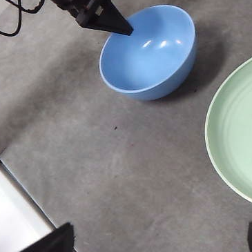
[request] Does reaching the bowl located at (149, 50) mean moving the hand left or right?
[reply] Going by the photo, left.
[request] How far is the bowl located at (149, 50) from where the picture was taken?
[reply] It's about 45.8 centimeters away.
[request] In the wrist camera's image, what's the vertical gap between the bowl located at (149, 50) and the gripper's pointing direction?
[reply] A correction of 5.2 centimeters up.
